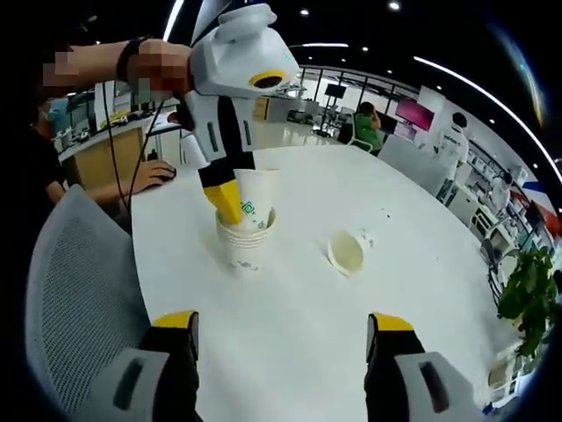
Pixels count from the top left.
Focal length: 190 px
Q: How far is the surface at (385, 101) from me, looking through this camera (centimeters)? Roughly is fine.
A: 361 cm.
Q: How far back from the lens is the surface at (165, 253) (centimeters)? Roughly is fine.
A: It's 26 cm away.
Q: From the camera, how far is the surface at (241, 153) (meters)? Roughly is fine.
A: Estimated at 0.17 m.
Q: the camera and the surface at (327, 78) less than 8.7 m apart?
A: Yep.
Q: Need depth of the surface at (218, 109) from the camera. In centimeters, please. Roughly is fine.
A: Maybe 15 cm.
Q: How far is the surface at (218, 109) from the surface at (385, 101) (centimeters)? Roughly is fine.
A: They're about 555 cm apart.
